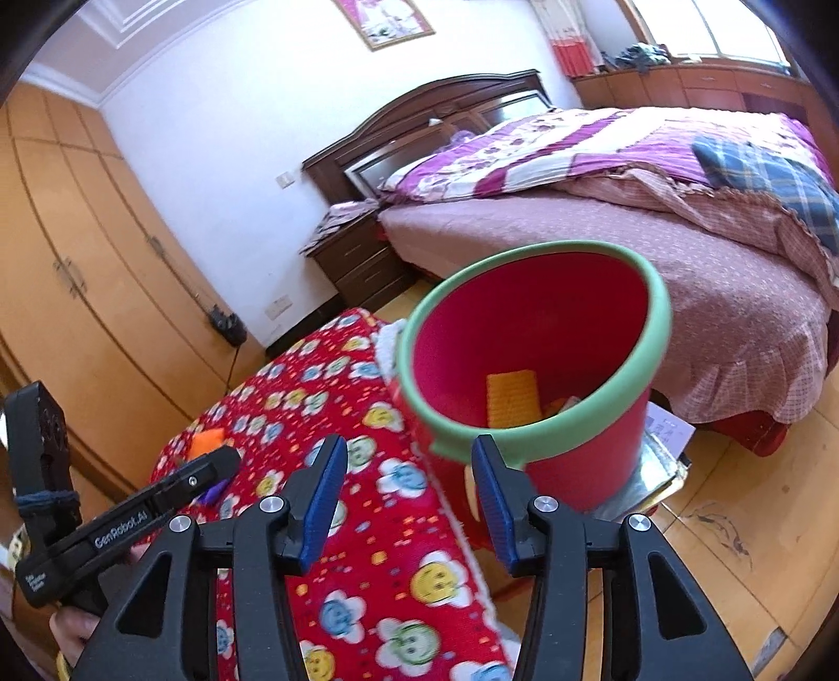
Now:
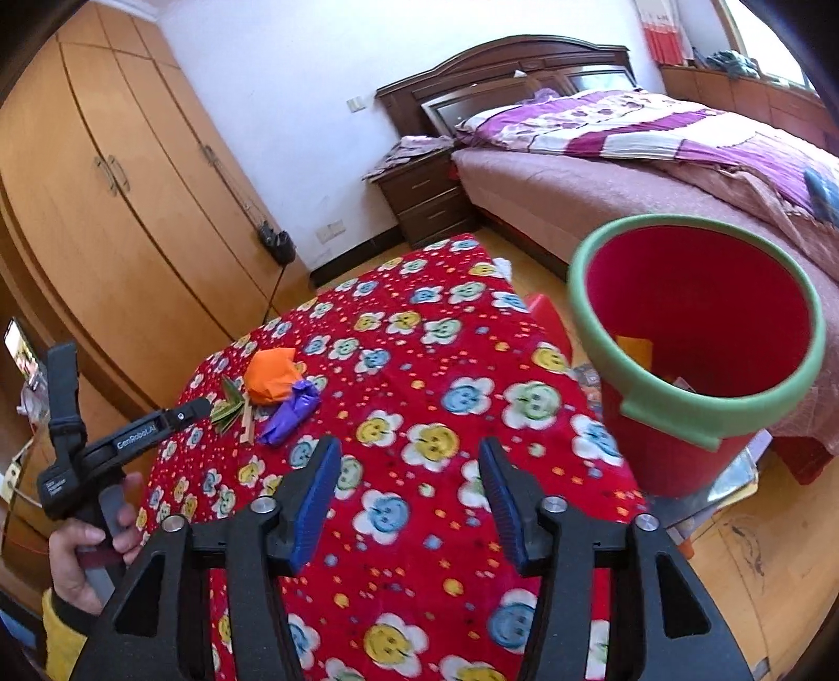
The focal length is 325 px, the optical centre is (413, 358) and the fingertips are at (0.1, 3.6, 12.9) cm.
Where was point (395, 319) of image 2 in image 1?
[290, 397]
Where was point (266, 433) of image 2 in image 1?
[202, 495]
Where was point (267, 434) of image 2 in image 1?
[203, 496]
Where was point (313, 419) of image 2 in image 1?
[234, 482]
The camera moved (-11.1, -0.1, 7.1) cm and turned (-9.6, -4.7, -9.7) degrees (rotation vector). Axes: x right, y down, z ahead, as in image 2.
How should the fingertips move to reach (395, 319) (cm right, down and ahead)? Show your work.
Same point in image 1: (290, 397)
Lens distortion: too large to triangulate
Depth: about 34.2 cm
Right of the camera = (x - centre x) * depth / focal length = (395 - 413) * 34.2 / 325 = -1.9 cm
Down from the camera = (y - centre y) * depth / focal length = (319 - 358) * 34.2 / 325 = -4.1 cm
From the fingertips = (right, down, depth) - fingertips = (-1.9, -4.1, 34.2) - (0.1, 3.6, 12.9) = (-2.0, -7.7, 21.3) cm
Would closing now pinch that exact spot? no
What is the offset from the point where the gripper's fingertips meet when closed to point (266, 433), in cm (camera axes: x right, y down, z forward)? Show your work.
Same point in image 1: (202, 495)
Lens distortion: too large to triangulate
Depth: about 27.2 cm
Right of the camera: about -13.6 cm
Down from the camera: about 7.0 cm
From the fingertips = (right, down, depth) - fingertips = (-13.6, 7.0, 27.2) - (0.1, 3.6, 12.9) = (-13.7, 3.4, 14.3) cm
Would closing now pinch that exact spot? no
